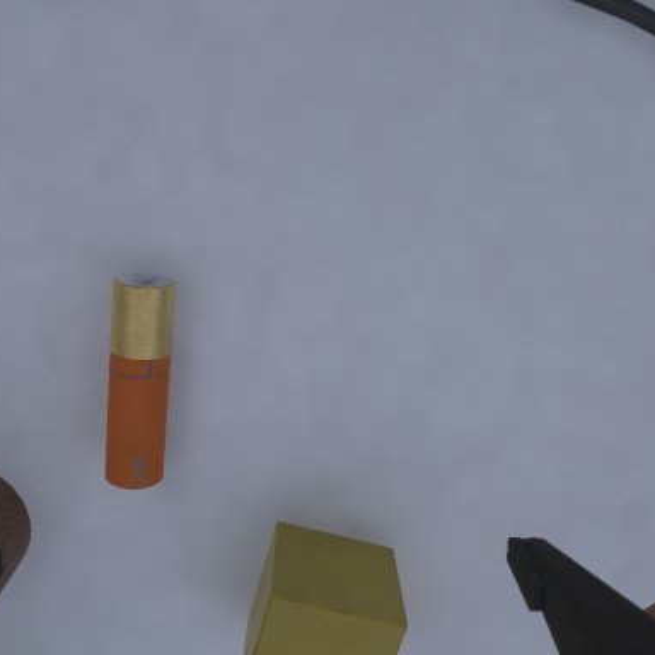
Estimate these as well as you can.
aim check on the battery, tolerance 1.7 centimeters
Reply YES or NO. NO.
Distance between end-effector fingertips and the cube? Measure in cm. 10.3 centimeters.
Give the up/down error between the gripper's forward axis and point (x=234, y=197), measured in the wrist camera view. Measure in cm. Up by 4.8 centimeters.
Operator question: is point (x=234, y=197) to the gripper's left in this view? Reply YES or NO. YES.
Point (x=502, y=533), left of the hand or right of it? Right.
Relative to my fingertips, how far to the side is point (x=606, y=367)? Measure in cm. Right by 10.6 centimeters.
